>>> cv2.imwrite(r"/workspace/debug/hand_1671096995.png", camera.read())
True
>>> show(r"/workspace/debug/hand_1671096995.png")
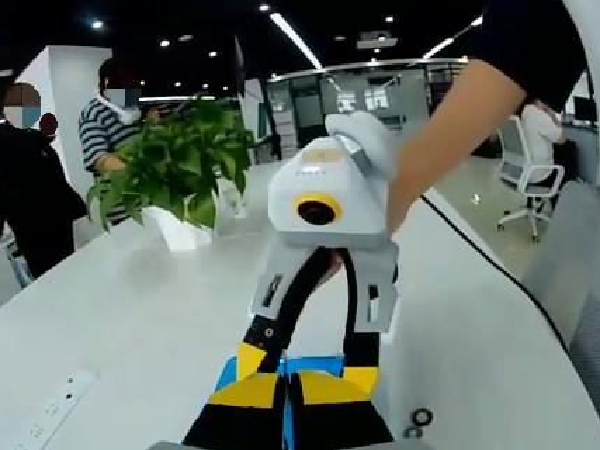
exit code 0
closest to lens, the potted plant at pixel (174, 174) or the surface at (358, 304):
surface at (358, 304)
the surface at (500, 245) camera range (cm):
179.9
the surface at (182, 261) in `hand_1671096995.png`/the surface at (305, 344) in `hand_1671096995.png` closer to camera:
surface at (305, 344) in `hand_1671096995.png`
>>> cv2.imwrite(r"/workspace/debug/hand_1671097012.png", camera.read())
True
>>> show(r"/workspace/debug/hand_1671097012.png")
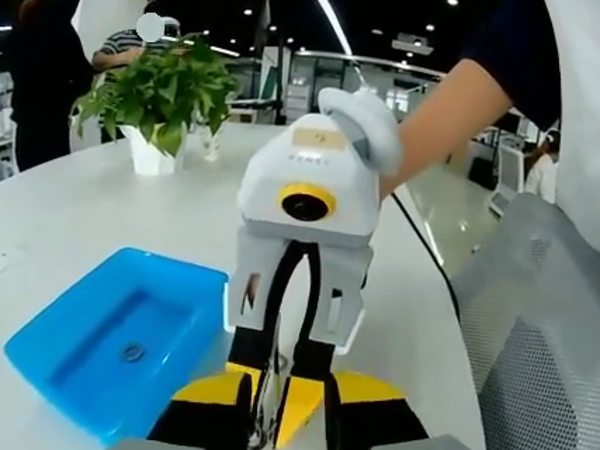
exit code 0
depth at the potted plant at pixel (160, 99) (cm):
53.1
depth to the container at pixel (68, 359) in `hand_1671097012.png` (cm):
17.4
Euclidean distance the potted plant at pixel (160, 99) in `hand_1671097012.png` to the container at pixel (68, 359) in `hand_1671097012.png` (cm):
52.7
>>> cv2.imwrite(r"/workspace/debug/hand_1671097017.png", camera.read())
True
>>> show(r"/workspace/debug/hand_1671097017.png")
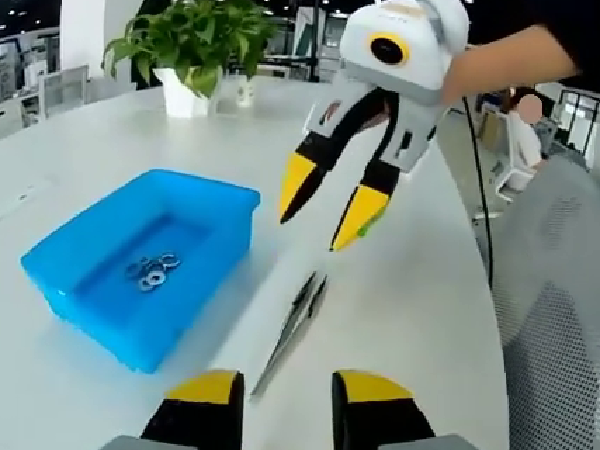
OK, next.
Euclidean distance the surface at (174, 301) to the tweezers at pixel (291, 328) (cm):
8.4
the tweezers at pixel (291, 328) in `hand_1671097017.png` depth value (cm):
20.1
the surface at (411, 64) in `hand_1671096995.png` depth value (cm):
486.9
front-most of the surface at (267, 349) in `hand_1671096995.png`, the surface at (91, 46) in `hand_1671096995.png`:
surface at (267, 349) in `hand_1671096995.png`
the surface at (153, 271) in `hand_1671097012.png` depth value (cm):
25.7
